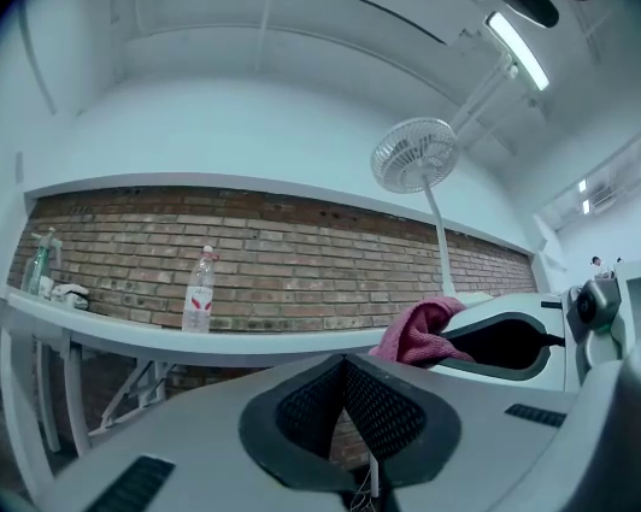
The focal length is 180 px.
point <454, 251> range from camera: 1217 millimetres.
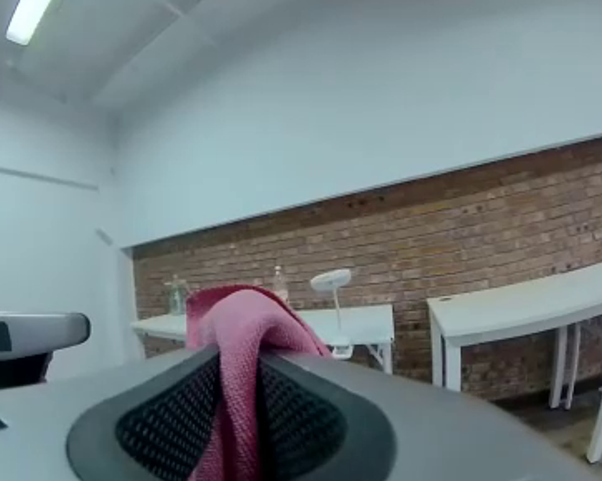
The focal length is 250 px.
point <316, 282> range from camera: 936 millimetres.
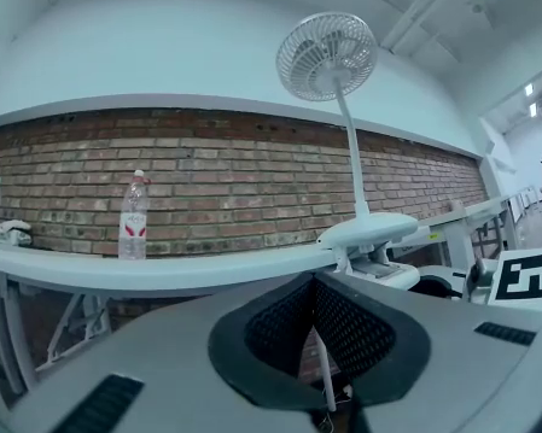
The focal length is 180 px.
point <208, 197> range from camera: 782 millimetres.
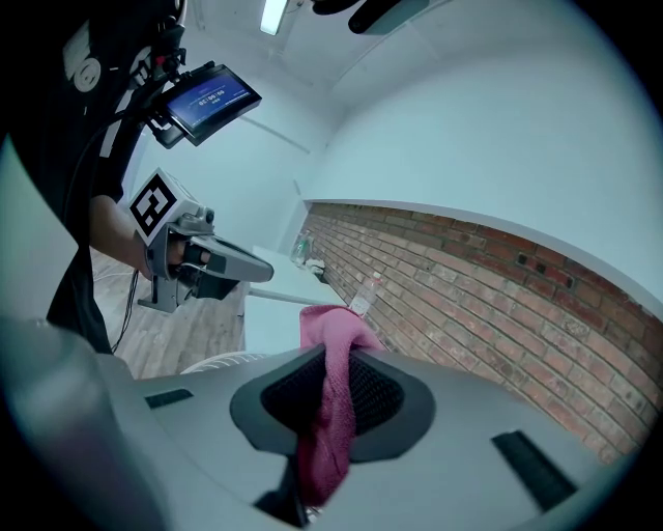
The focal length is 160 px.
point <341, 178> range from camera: 1326 millimetres.
